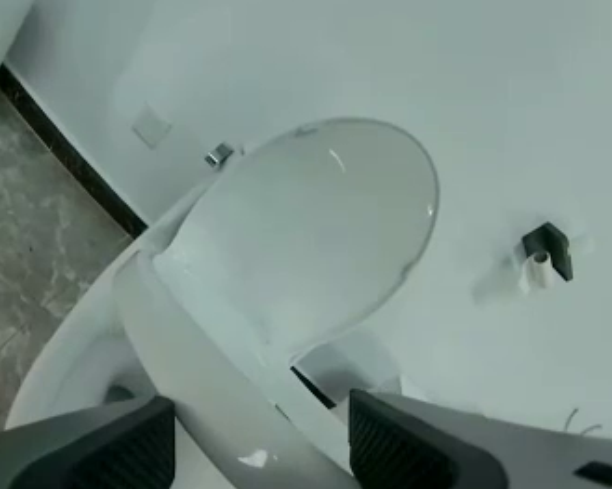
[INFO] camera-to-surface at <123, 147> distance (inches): 27.6
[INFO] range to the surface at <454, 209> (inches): 28.8
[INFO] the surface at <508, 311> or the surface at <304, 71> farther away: surface at <508, 311>
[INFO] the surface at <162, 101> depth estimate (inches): 25.1
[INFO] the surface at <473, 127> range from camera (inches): 24.8
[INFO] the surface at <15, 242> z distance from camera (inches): 19.5
